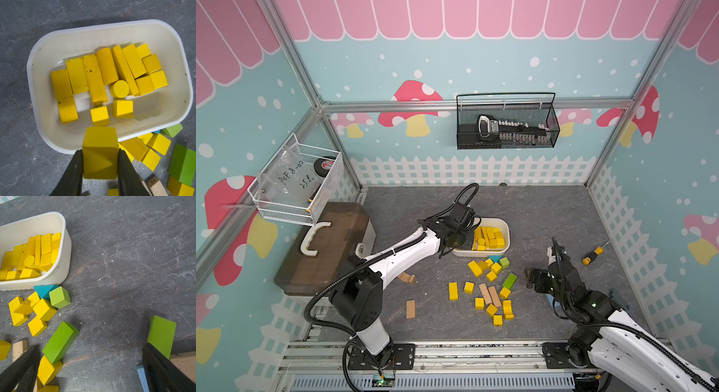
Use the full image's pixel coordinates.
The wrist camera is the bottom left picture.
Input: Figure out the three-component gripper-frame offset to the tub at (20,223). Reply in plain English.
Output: The end effector reaches the tub at (20,223) with its fingertips after moving 183 mm to the left, 106 mm up and 263 mm forward.
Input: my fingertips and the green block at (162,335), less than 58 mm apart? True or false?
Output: false
